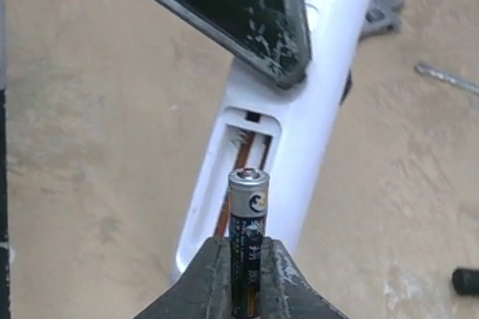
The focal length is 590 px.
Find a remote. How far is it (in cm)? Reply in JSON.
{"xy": [298, 96], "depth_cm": 19.6}
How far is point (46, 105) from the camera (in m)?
0.51
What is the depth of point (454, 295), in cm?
41.2
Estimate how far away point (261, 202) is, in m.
0.14
